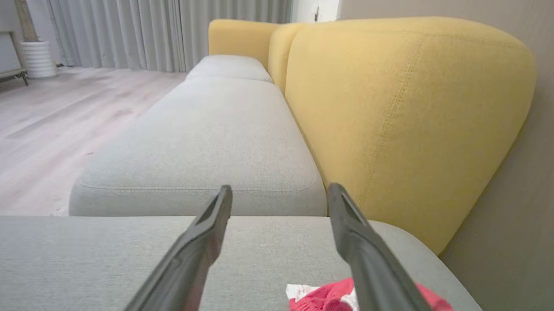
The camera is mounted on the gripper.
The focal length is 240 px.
<question>What's the camera's distance to the white pot @ (x=37, y=59) in m? Reply in plain English.</question>
<answer>2.372 m.</answer>
<question>Range to the point at (x=391, y=192) in m? Reply in plain English.</question>
<answer>The point at (x=391, y=192) sits about 0.474 m away.</answer>
<question>Quick sanity check: the longer grey sofa seat @ (x=208, y=139) more than 0.8 m out from the camera? True or false?</question>
<answer>False</answer>
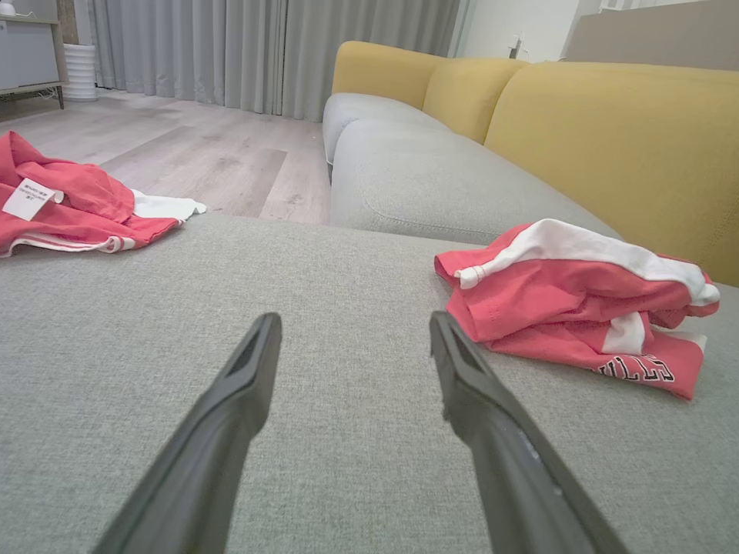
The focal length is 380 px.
<question>What's the camera's distance to the garment @ (x=569, y=308) in m? Reply in plain English.</question>
<answer>0.268 m.</answer>
<question>Range to the point at (x=614, y=431) in m? Reply in plain English.</question>
<answer>The point at (x=614, y=431) sits about 0.228 m away.</answer>
<question>Quick sanity check: the point at (x=539, y=135) more than 2 m out from the camera? True or false?</question>
<answer>False</answer>
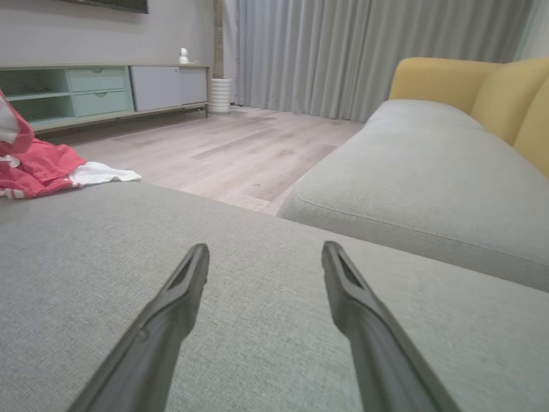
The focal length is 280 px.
<question>What's the camera's distance to the point at (x=509, y=394) in m? Reply in plain English.</question>
<answer>0.156 m.</answer>
<question>Range to the point at (x=518, y=53) in m? Reply in plain English.</question>
<answer>The point at (x=518, y=53) sits about 2.578 m away.</answer>
<question>Quick sanity check: the point at (x=285, y=88) more than 2 m out from the camera? True or false?</question>
<answer>True</answer>
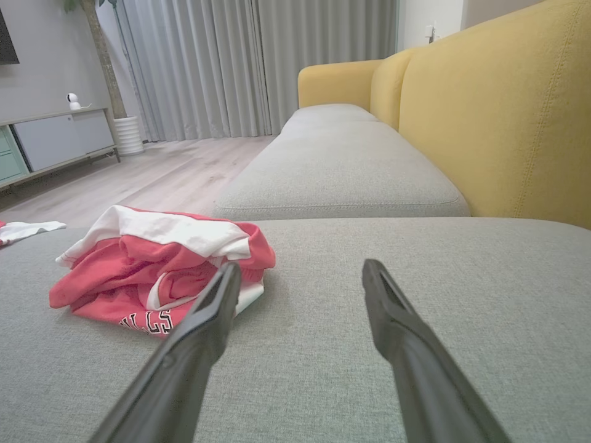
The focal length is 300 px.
<question>What's the camera's distance to the cloth @ (x=186, y=267) in m? Reply in plain English.</question>
<answer>0.241 m.</answer>
<question>Range to the point at (x=417, y=24) in m? Reply in plain English.</question>
<answer>The point at (x=417, y=24) sits about 2.375 m away.</answer>
<question>Quick sanity check: the garment @ (x=161, y=271) more than 0.1 m out from the camera? True or false?</question>
<answer>True</answer>
